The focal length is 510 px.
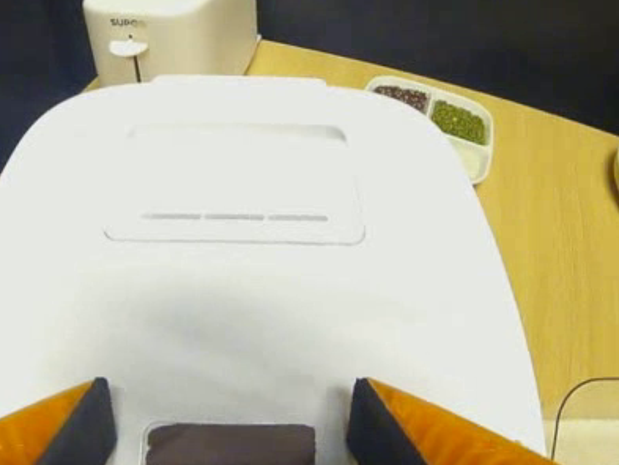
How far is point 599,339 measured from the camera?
36.9 centimetres

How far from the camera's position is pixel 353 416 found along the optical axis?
0.149 m

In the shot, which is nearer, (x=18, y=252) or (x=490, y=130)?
(x=18, y=252)

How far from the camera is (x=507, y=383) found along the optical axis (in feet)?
0.538

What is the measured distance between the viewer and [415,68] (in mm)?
651

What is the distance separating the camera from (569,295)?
0.398m

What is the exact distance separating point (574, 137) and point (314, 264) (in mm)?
503

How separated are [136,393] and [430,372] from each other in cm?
9.9

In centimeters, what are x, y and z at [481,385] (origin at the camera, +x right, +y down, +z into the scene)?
(6.1, 6.1, 16.4)

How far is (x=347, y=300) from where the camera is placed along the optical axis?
18.1 centimetres

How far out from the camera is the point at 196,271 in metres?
0.181

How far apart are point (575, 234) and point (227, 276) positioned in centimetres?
39.3

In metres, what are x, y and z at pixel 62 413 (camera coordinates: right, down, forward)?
(-0.068, 0.060, 0.122)

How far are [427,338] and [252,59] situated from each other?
19.69 inches

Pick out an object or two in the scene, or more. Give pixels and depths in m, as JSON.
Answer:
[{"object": "dark rectangular button panel", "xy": [230, 451], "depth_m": 0.145}]

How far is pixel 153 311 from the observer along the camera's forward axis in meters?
0.170

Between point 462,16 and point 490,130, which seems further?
point 462,16

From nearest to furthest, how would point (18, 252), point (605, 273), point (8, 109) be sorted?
point (18, 252) < point (605, 273) < point (8, 109)
